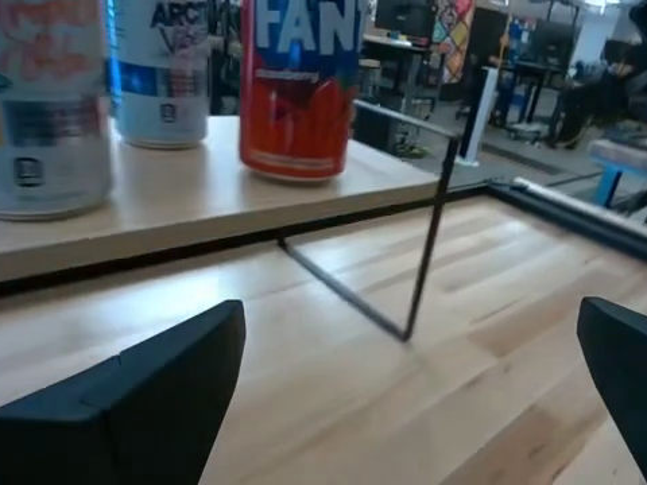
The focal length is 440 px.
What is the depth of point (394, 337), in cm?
38.3
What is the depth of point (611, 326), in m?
0.092
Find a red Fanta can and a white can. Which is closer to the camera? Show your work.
Red Fanta can: pixel (302, 33), depth ≈ 21.5 cm
White can: pixel (158, 28), depth ≈ 24.6 cm
Compare the depths: 21.5 < 24.6
Closer: red Fanta can
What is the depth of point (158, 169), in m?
0.248
